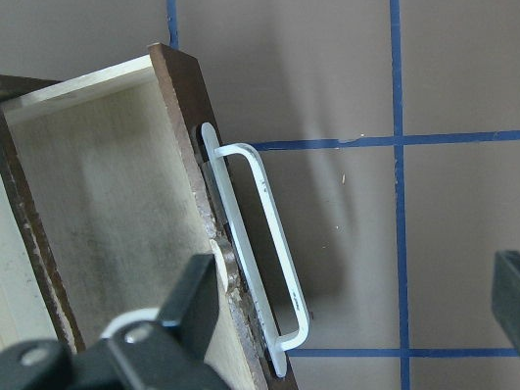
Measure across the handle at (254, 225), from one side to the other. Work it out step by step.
Real size: about 16.0 cm
Opposite edges: (230, 145), (292, 347)
Apparent size = sqrt((292 - 230)^2 + (347 - 145)^2) = 211 px
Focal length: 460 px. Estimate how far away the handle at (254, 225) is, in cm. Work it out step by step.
Depth = focal length * real size / apparent size = 460 * 16.0 / 211 = 34.9 cm
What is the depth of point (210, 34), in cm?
48.4
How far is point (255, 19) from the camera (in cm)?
47.8
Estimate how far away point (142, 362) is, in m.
0.089
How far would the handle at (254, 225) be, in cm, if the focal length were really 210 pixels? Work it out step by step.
Depth = focal length * real size / apparent size = 210 * 16.0 / 211 = 15.9 cm
